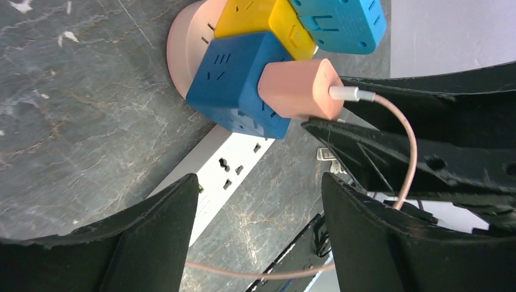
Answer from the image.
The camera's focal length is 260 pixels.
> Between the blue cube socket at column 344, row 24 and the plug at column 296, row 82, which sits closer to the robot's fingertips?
plug
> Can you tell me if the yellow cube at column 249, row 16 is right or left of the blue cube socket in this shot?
left
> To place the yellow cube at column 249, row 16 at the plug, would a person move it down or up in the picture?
down
